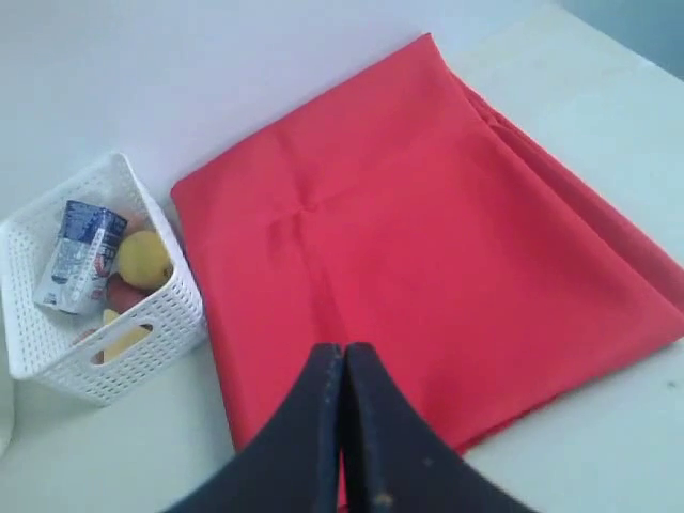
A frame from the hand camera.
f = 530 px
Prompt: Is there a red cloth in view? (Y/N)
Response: Y

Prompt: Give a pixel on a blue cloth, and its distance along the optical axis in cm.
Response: This image doesn't seem to have a blue cloth in it.

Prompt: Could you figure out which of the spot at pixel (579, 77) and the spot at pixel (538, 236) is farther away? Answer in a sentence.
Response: Given the spot at pixel (579, 77) and the spot at pixel (538, 236), the farther one from the lens is the spot at pixel (579, 77).

